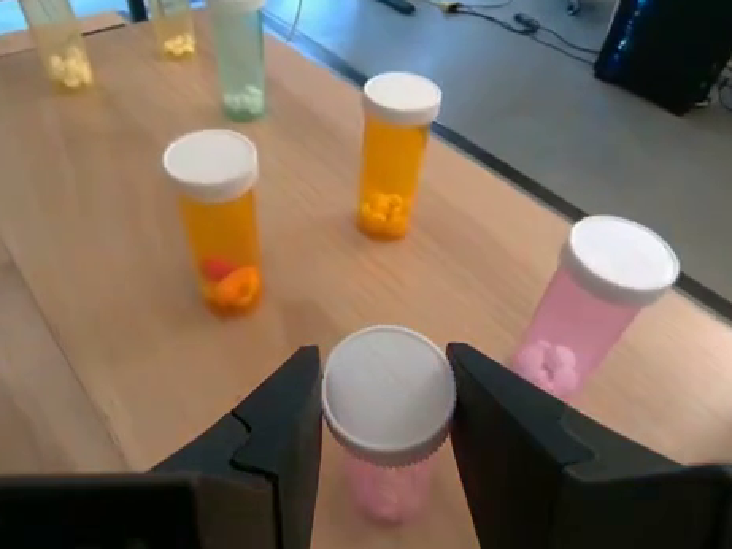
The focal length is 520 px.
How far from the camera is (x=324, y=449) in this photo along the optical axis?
6.10 inches

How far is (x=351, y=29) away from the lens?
2.681m

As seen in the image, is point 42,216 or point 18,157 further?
point 18,157

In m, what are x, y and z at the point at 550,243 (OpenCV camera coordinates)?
(0.078, -0.013, 0.224)

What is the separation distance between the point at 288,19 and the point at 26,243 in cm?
285.5

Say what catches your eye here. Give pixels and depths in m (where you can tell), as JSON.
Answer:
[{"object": "matt wooden shelf", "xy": [11, 262]}, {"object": "standing pink bottle", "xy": [594, 316], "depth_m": 0.144}, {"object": "light-wood shelf", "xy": [11, 310], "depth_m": 0.347}]

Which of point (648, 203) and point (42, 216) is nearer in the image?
point (42, 216)

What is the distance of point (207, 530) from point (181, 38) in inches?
12.82

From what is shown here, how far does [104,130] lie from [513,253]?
0.672 feet

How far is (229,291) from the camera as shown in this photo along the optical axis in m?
0.175

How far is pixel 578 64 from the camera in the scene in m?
2.582

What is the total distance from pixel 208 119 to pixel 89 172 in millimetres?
66

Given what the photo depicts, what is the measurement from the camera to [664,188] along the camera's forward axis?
6.438 ft

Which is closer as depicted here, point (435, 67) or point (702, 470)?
point (702, 470)

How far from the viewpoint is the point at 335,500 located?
14.5 centimetres

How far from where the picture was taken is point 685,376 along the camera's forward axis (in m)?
0.186

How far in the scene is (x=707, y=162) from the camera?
209.5 cm

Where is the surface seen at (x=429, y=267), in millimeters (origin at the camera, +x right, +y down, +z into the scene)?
(25, -3, 208)
